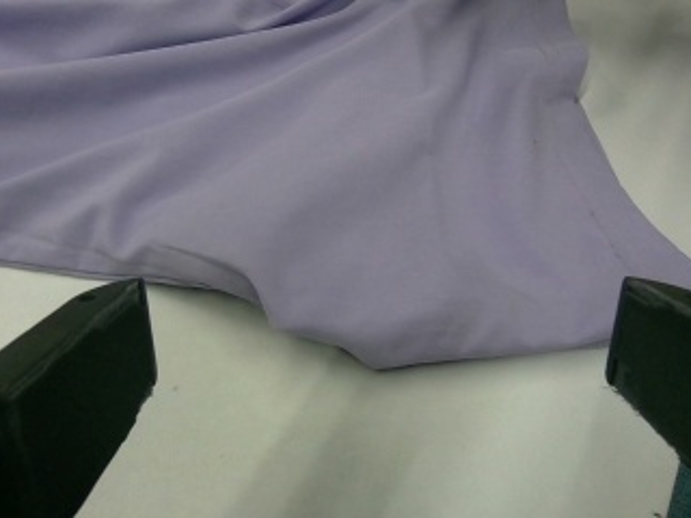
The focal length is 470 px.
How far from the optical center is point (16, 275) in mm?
176

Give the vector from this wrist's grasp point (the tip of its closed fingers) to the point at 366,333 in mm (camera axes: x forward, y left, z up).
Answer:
(36, 2, -16)

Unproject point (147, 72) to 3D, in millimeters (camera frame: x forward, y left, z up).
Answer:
(209, 89, 84)

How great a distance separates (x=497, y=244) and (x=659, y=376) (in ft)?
0.36

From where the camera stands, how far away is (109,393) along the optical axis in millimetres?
74

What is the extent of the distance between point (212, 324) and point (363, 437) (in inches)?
2.58

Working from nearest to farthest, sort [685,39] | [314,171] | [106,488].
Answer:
1. [106,488]
2. [314,171]
3. [685,39]

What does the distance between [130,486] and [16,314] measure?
78 mm

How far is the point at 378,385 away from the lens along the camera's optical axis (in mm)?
157

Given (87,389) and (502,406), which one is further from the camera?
(502,406)

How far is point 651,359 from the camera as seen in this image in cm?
8.2

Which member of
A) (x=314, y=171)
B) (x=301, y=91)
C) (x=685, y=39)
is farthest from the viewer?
(x=685, y=39)

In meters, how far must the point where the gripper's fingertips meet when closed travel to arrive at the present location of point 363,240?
0.06

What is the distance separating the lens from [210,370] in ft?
0.52

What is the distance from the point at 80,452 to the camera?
0.07 metres

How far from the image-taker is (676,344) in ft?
0.25

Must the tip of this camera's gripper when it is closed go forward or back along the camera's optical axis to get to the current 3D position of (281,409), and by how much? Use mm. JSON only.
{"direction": "forward", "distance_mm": 38}

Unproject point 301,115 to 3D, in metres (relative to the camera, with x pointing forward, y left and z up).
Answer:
(0.212, 0.020, 0.065)

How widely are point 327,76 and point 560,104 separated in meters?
0.12

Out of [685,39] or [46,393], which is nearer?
[46,393]

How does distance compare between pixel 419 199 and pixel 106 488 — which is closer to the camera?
pixel 106 488

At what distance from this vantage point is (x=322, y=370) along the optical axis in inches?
6.28

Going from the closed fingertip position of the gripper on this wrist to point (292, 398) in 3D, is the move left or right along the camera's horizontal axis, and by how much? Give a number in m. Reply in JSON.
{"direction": "left", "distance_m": 0.026}

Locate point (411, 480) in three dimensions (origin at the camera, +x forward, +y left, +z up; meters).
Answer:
(0.141, -0.020, -0.067)

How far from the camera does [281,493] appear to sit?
0.453 ft

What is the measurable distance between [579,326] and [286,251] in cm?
10.7

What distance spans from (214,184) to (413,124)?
0.09m
